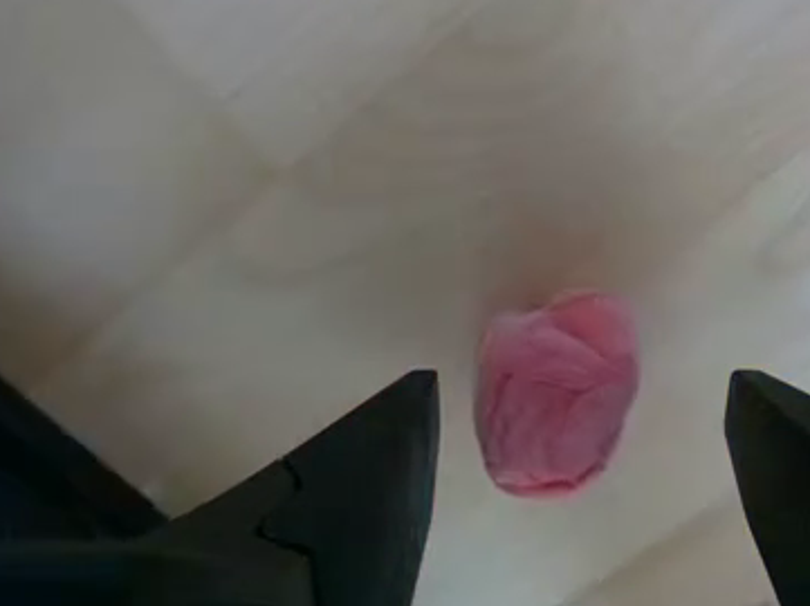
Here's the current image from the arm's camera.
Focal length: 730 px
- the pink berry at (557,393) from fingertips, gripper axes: left: 0.1 inches / up: 0.2 inches / back: 0.4 inches
